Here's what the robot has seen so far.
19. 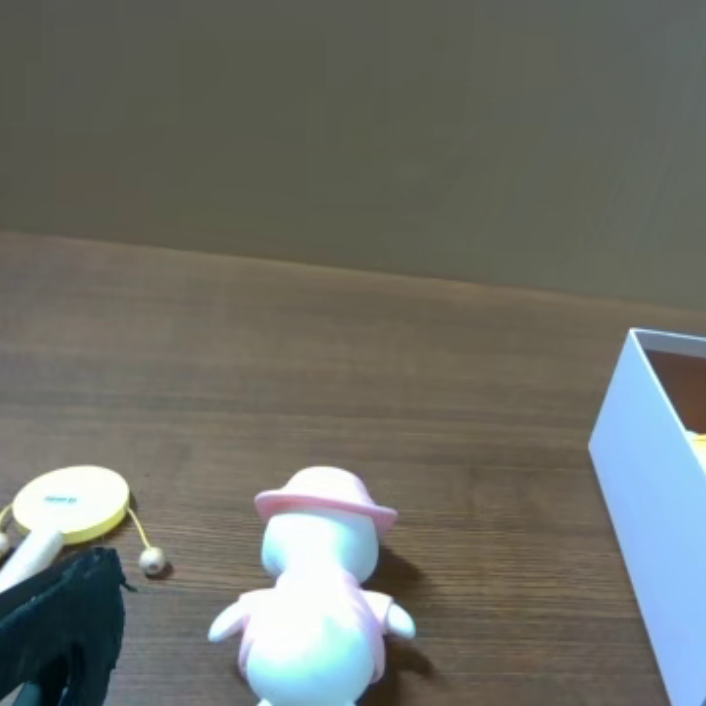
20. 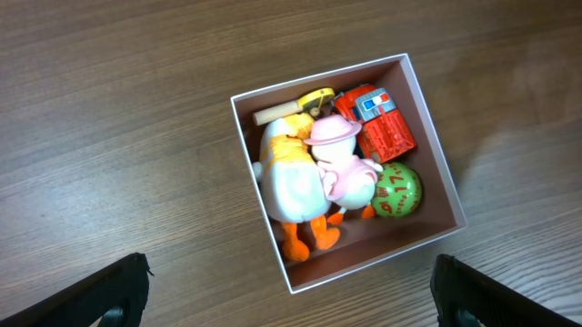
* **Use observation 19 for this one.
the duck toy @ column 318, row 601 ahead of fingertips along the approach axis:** 11 cm
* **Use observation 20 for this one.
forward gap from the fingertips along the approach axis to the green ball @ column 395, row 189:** 20 cm
